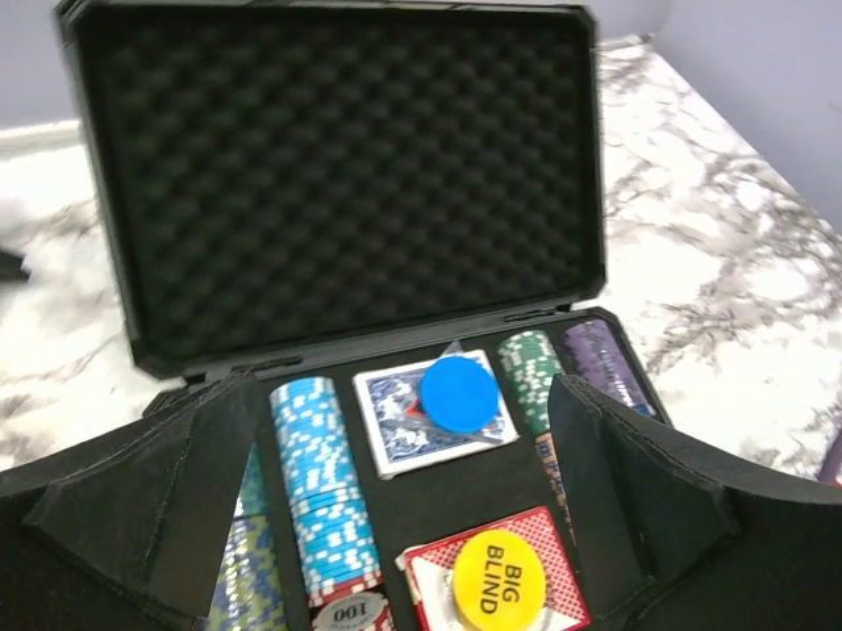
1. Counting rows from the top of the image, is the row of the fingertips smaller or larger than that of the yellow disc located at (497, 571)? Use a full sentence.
The row number is smaller for the fingertips.
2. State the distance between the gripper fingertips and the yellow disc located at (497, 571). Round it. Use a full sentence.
The distance from the fingertips to the yellow disc located at (497, 571) is 7 inches.
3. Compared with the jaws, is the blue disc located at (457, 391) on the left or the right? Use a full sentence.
To line up with the blue disc located at (457, 391), the gripper must shift right.
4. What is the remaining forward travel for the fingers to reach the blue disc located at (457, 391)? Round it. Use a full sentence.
Only counting the approach direction, the blue disc located at (457, 391) is forward of the fingertip plane by 3 inches.
